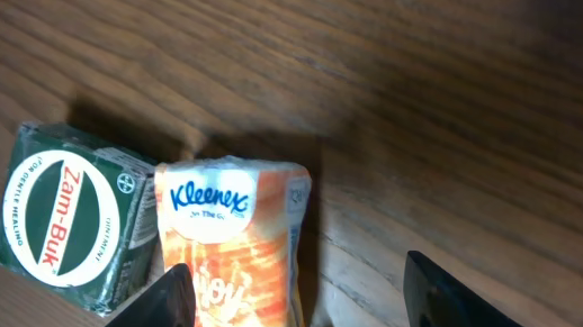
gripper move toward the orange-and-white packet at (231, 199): 0.8 inches to the left, 0.3 inches up, 1.3 inches forward
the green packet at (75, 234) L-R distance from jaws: 3.4 inches to the left
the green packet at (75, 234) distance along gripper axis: 1.9 inches
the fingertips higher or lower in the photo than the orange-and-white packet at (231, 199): lower
